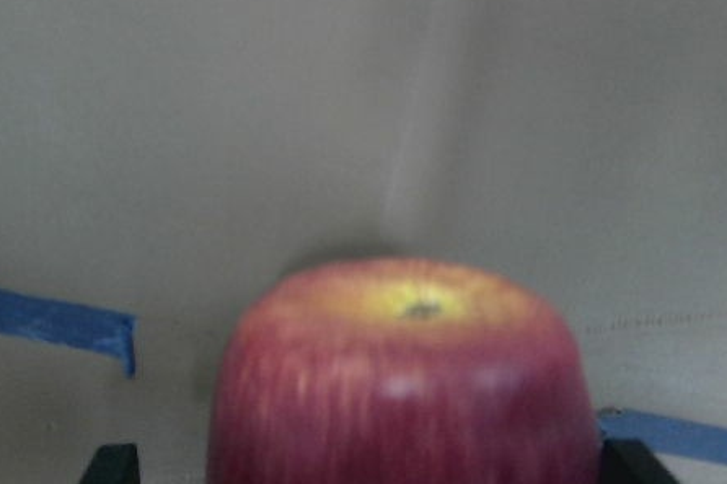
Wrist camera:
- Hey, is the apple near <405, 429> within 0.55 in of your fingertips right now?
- no
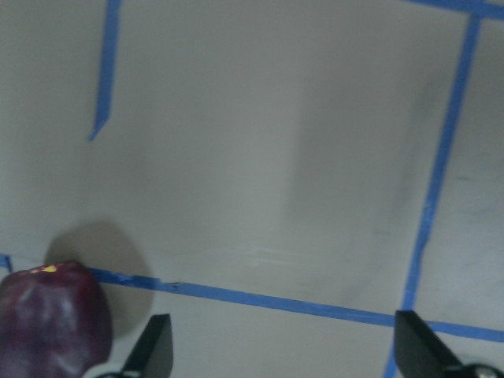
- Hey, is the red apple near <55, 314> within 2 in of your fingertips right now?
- no
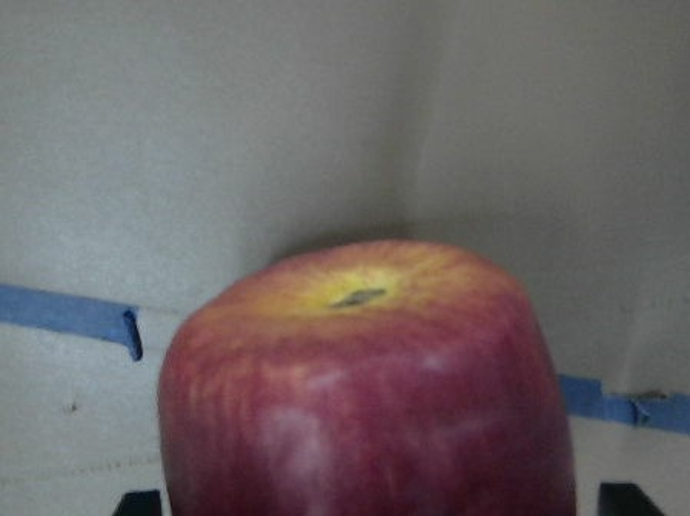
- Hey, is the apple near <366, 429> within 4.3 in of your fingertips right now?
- yes
